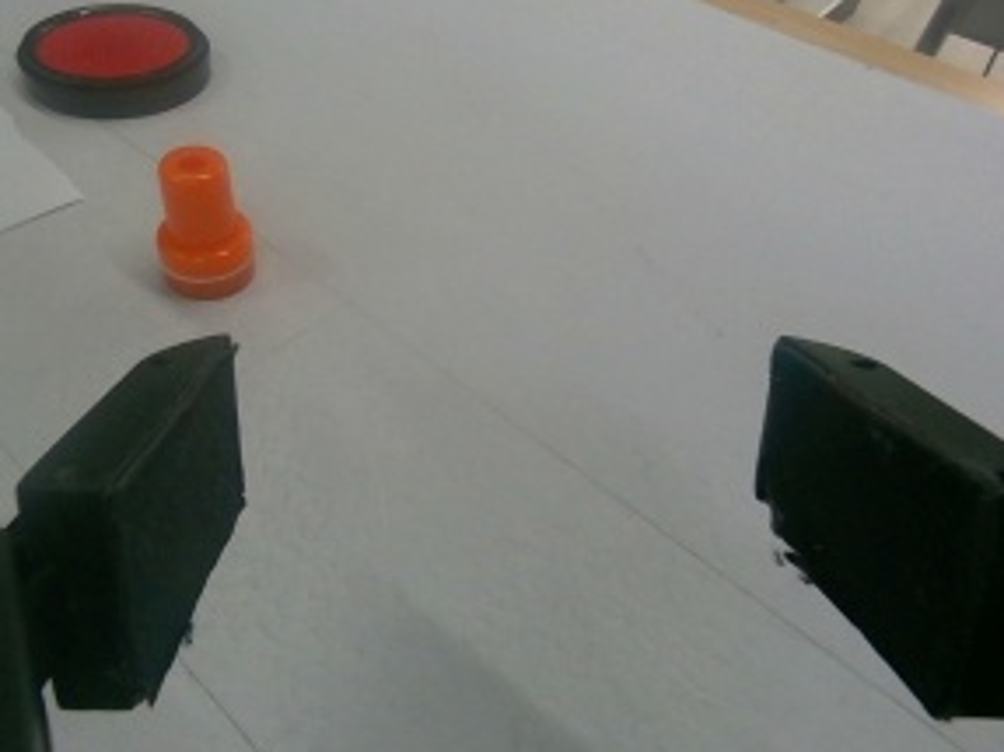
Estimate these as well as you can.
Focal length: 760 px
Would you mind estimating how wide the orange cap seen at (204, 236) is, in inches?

0.9 inches

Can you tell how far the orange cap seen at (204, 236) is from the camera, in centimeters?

20.1 centimeters

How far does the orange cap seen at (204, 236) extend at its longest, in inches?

1.6 inches

